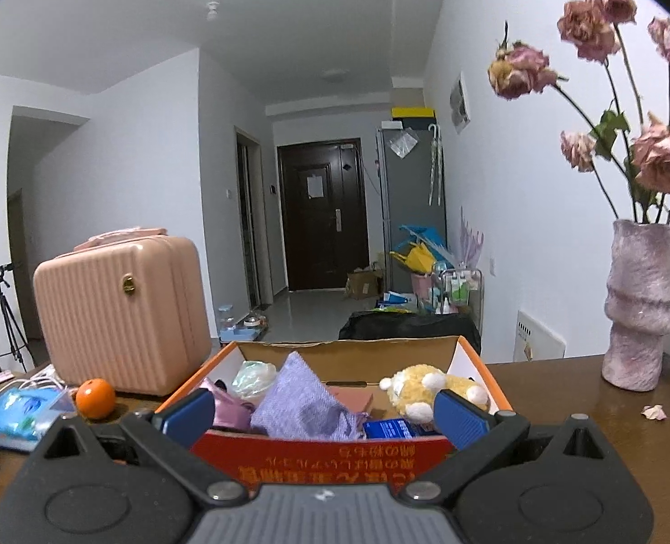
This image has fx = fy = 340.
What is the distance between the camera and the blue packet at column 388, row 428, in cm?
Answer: Estimated at 30.3 centimetres.
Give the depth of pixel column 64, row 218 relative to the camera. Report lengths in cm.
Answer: It's roughly 270.9 centimetres from the lens.
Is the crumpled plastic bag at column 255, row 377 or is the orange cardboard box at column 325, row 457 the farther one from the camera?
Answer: It's the crumpled plastic bag.
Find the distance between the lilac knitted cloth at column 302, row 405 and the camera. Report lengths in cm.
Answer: It's 27.9 centimetres away.
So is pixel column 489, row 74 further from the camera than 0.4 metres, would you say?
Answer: No.
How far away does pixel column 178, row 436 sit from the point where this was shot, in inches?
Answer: Approximately 3.5 inches.
